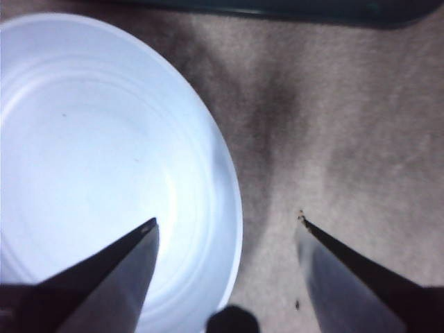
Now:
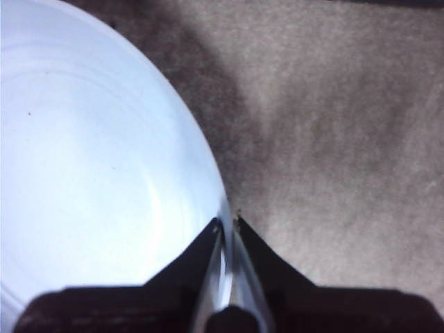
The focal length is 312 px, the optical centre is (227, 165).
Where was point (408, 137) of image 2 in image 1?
[376, 129]
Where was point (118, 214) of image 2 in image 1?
[135, 201]
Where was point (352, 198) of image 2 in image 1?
[334, 181]
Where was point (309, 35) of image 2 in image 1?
[296, 49]
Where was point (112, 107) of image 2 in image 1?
[135, 108]
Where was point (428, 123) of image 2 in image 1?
[391, 117]
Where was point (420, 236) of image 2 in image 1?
[391, 211]
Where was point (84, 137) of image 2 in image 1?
[109, 135]
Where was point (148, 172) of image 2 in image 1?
[164, 163]
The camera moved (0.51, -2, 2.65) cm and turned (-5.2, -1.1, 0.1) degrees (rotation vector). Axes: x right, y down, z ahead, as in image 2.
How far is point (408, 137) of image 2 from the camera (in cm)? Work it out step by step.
Same point in image 1: (376, 129)
Lens distortion: small
With the camera's turn undone = (376, 129) rotated by (5.2, 1.1, -0.1) degrees = (386, 99)
Shift in y = 99 - 137 = -38 px
Pixels from centre = 99 - 165 = -66 px
Depth = (focal length · move down - pixels from centre · move ahead) / shift = (312 · (-2) - (-66) · 2.65) / (-38) = (-624 - (-174.9)) / (-38) = -449.1 / (-38) = 11.8 cm
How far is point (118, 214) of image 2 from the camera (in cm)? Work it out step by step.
Same point in image 1: (135, 201)
Lens distortion: small
With the camera's turn undone = (135, 201) rotated by (5.2, 1.1, -0.1) degrees = (142, 173)
Shift in y = 173 - 214 = -41 px
Pixels from centre = 173 - 165 = 8 px
Depth = (focal length · move down - pixels from centre · move ahead) / shift = (312 · (-2) - 8 · 2.65) / (-41) = (-624 - 21.2) / (-41) = -645.2 / (-41) = 15.7 cm
